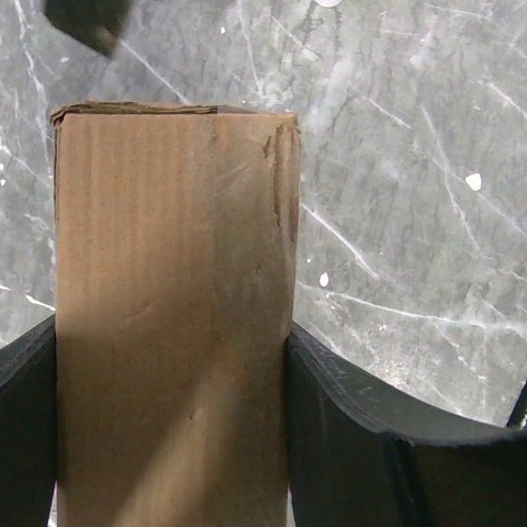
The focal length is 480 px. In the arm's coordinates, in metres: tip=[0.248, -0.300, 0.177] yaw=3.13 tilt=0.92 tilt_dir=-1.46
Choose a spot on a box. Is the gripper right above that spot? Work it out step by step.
Box: at (176, 175)
Spot straight below the gripper: (177, 322)
Error right in the image ≈ 0.006 m
Error up in the image ≈ 0.039 m
Image right, in the arm's axes = (cos(yaw), sin(yaw)) = (cos(3.13), sin(3.13)) = (-1.000, 0.012)
Image up, in the arm's axes = (-sin(yaw), cos(yaw)) = (-0.012, -1.000)
Move = error right × image right + error up × image up = 0.006 × (-1.000, 0.012) + 0.039 × (-0.012, -1.000) = (-0.006, -0.039) m
Goal = tip + move = (0.248, -0.300) + (-0.006, -0.039) = (0.242, -0.339) m
Distance to move = √((-0.006)² + (-0.039)²) = 0.039 m
Lined up (within 0.02 m)? 0.039 ≥ 0.02, so no
